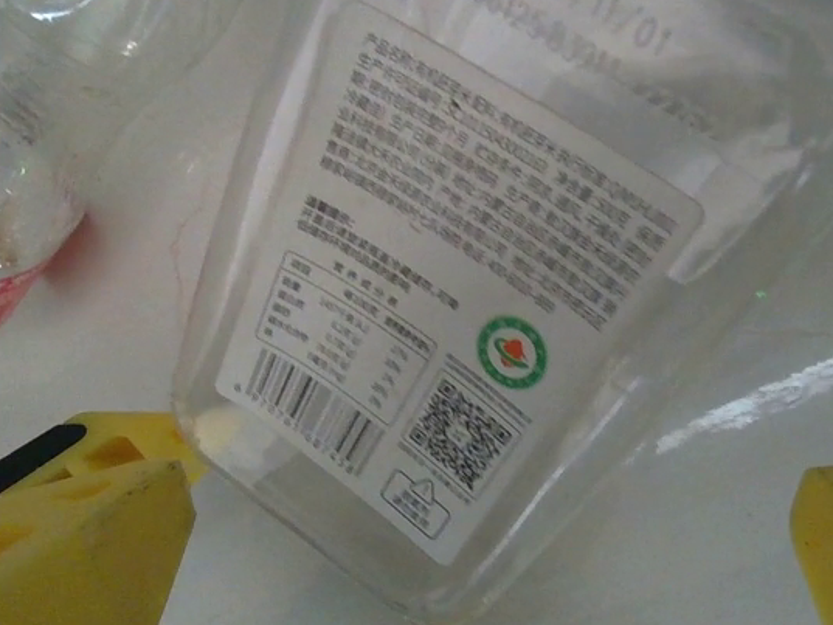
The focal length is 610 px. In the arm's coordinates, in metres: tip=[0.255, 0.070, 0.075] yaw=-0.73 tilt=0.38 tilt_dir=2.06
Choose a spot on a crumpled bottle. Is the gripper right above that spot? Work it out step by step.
Crumpled bottle: pixel (82, 42)
Spot straight below the gripper: (583, 331)
Offset right in the picture ~ -0.151 m
Offset up in the picture ~ 0.069 m
Picture right, in the arm's axes = (cos(yaw), sin(yaw)) = (cos(-0.73), sin(-0.73)) = (0.745, -0.667)
Picture up, in the arm's axes = (-sin(yaw), cos(yaw)) = (0.667, 0.745)
Move = offset right * picture right + offset up * picture up = -0.151 * (0.745, -0.667) + 0.069 * (0.667, 0.745) = (-0.066, 0.152) m
Target = tip + move = (0.255, 0.070) + (-0.066, 0.152) = (0.189, 0.222) m
Length of the move = sqrt((-0.066)**2 + 0.152**2) = 0.166 m
Lined up (within 0.02 m)? 0.166 >= 0.02, so no
